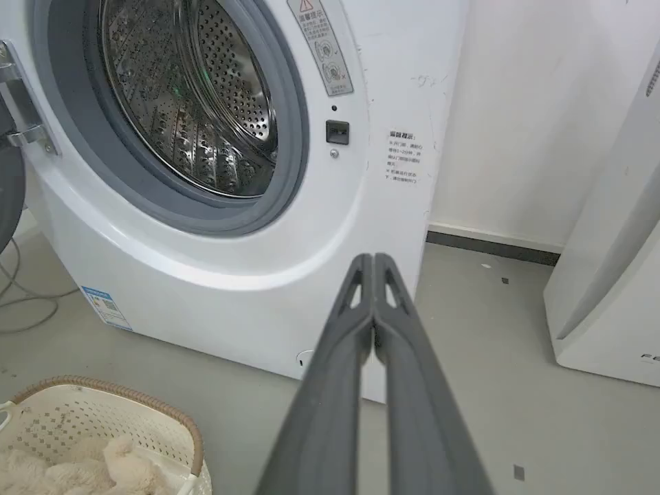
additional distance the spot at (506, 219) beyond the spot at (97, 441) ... 300 mm
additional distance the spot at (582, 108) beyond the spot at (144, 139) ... 90 mm
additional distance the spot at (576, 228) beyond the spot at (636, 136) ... 169 mm
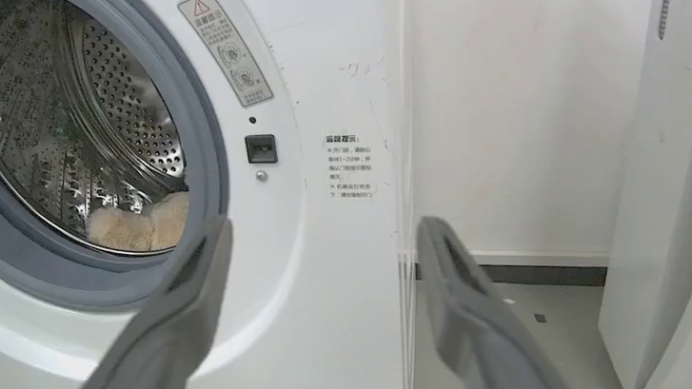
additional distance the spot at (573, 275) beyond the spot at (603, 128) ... 132 mm
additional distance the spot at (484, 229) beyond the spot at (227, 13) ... 621 mm
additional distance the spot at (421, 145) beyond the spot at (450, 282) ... 779 mm
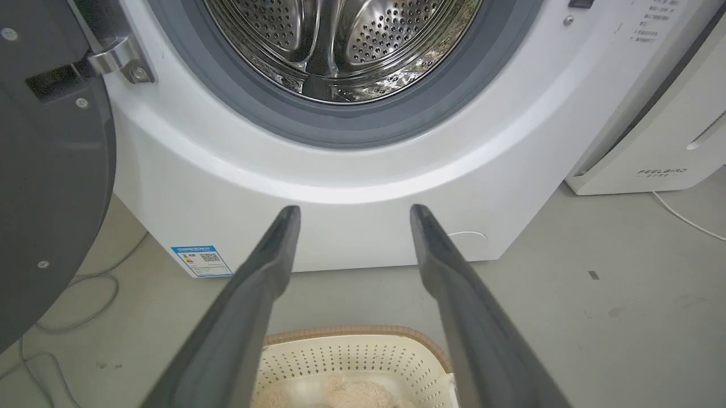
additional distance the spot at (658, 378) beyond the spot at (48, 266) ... 202 mm
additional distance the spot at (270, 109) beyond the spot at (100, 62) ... 87 mm
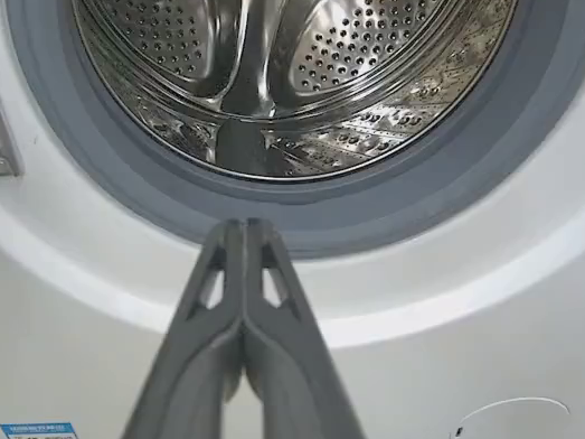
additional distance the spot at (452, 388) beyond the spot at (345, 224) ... 94 mm
